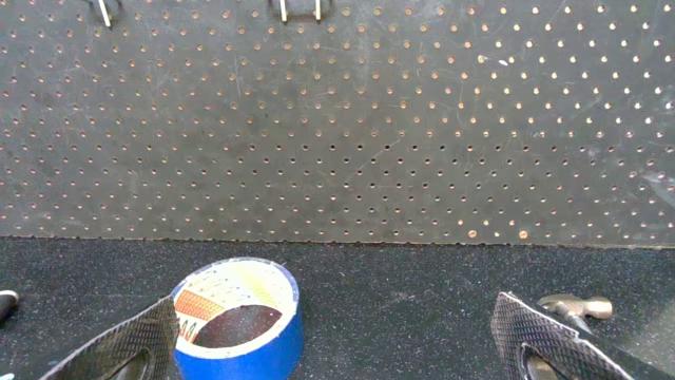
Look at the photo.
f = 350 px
Q: Which is closer: the point at <343, 220>, the point at <515, 37>?
A: The point at <515, 37>.
Q: Depth of the point at <134, 20> from the viewer?
A: 29.7 cm.
Q: Quick one: the point at <312, 359> nearer the lens than the point at <206, 150>? Answer yes or no.
A: Yes.
